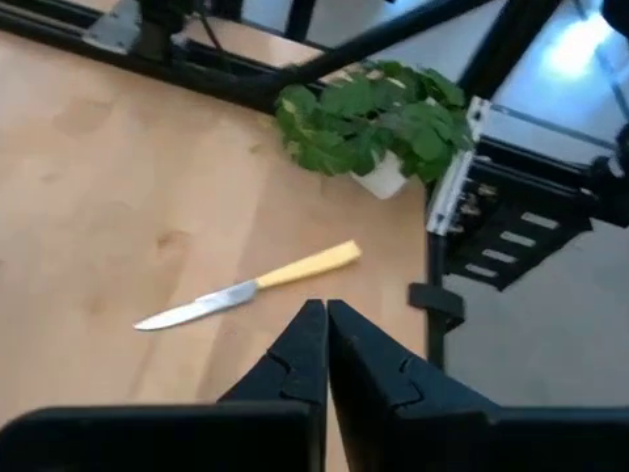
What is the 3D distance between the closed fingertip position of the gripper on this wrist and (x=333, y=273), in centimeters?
30.7

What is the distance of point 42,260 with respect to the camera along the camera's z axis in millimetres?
339

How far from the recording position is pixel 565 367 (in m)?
1.495

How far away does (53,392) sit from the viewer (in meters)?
0.287

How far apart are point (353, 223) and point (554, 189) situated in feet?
0.967

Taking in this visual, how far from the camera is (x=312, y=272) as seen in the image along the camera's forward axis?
0.399 metres

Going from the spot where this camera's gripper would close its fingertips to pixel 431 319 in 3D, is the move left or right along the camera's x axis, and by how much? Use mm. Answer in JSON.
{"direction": "right", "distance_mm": 110}

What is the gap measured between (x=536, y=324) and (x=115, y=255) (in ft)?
5.192

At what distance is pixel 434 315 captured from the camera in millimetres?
421

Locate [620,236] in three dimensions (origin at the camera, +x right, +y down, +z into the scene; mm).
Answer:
(1384, 3, 2019)

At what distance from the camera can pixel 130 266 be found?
0.359 meters

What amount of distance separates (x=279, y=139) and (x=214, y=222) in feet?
0.495

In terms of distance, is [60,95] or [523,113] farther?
[523,113]

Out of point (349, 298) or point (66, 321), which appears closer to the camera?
point (66, 321)

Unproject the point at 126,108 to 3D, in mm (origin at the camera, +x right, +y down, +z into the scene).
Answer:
(-215, -146, 468)

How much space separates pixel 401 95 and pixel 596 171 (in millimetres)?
333

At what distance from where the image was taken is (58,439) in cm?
3.4

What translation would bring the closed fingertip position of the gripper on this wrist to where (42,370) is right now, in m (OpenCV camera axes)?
(-0.200, 0.078, 0.182)

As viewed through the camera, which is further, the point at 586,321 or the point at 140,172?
the point at 586,321

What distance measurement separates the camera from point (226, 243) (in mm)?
401

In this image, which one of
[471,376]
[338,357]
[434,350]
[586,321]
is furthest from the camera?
[586,321]

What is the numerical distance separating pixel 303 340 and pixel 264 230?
0.346 meters

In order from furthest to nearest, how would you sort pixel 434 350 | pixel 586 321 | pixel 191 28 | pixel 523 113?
pixel 523 113
pixel 586 321
pixel 191 28
pixel 434 350

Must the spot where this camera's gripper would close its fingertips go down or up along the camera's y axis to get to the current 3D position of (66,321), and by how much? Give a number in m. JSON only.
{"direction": "down", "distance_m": 0.047}

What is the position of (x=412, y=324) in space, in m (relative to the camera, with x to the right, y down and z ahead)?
(0.091, 0.083, 0.407)

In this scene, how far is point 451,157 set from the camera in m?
0.409

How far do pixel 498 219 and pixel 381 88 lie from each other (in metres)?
0.280
